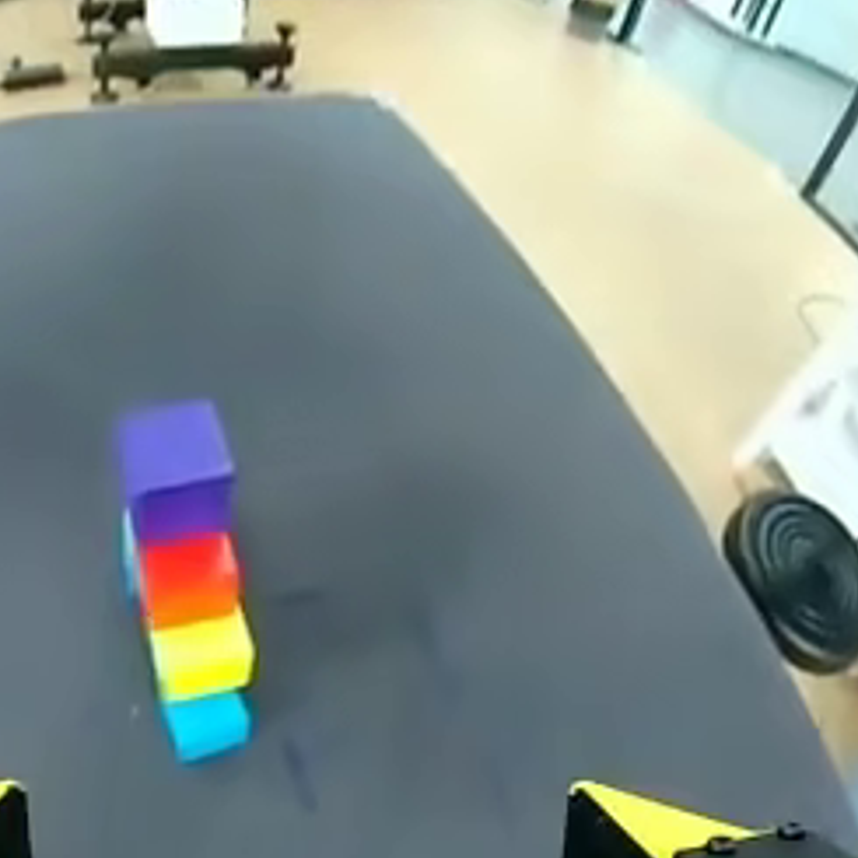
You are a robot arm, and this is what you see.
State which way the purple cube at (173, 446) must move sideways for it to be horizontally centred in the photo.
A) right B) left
A

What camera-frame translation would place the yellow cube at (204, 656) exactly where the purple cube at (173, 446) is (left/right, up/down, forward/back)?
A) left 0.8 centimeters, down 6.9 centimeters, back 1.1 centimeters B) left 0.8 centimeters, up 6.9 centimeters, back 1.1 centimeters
B

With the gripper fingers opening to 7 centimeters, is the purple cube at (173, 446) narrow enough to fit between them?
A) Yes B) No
A

